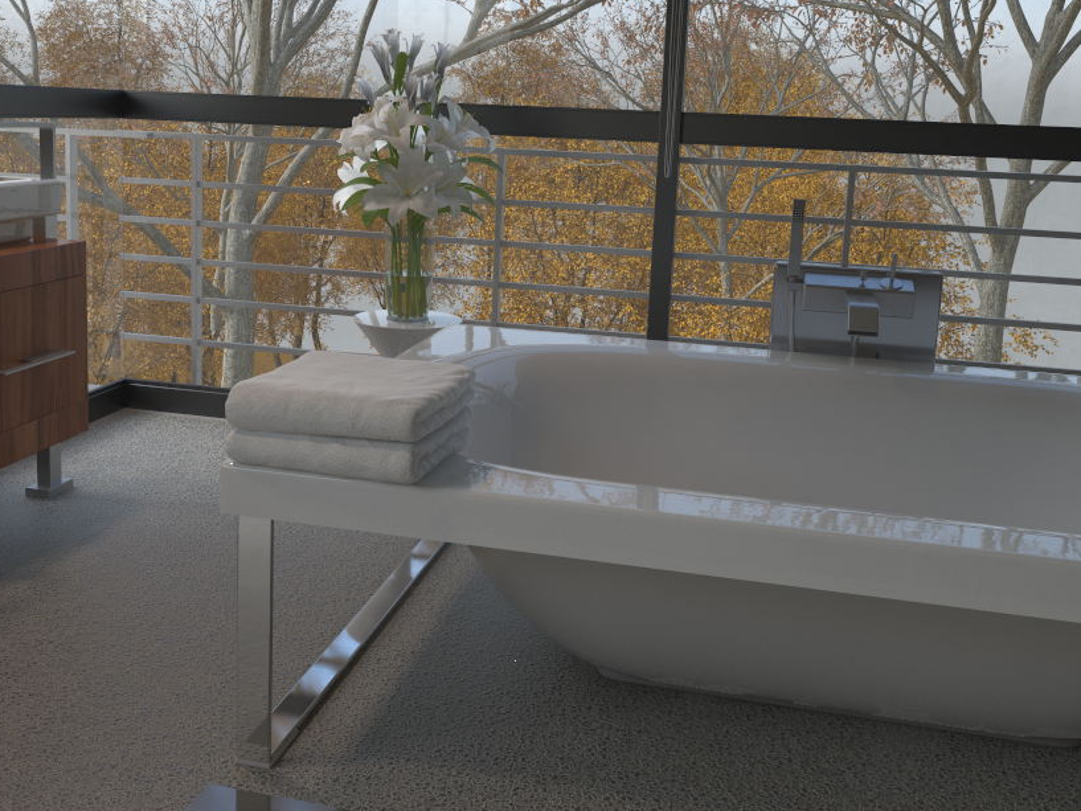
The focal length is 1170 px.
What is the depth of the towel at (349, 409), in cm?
190.7
